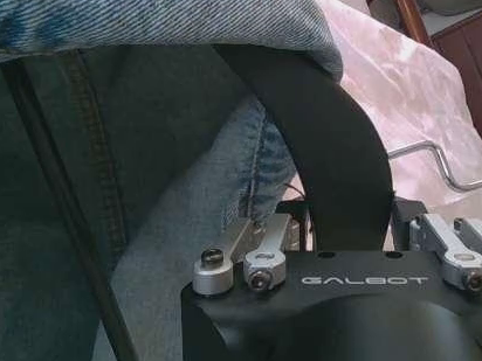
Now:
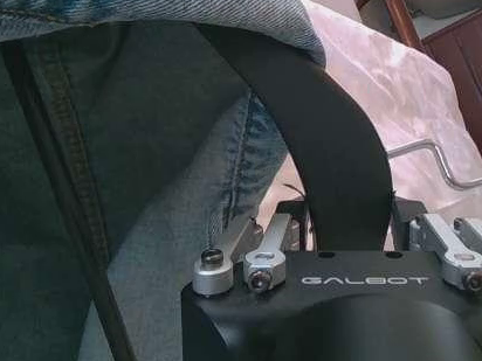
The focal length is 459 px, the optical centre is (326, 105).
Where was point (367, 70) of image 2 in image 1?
[377, 64]
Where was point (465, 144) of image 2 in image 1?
[472, 141]
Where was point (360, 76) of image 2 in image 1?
[370, 70]
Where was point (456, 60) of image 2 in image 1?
[465, 57]
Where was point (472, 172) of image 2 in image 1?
[479, 169]
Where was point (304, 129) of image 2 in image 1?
moved
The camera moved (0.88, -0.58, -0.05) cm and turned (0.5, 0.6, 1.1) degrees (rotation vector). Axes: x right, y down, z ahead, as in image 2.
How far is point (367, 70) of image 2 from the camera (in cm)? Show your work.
In image 1: (377, 64)
Lens distortion: small
Corrected for the turn = (377, 64) rotated by (-0.5, -0.6, -1.1) degrees = (371, 67)
Disparity in x = 371 - 367 = 4 px, too small to triangulate
Depth: about 92.9 cm
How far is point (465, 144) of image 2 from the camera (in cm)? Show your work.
In image 1: (472, 141)
Lens distortion: small
Corrected for the turn = (472, 141) rotated by (-0.5, -0.6, -1.1) degrees = (468, 142)
Disparity in x = 468 - 465 = 3 px, too small to triangulate
Depth: about 134.5 cm
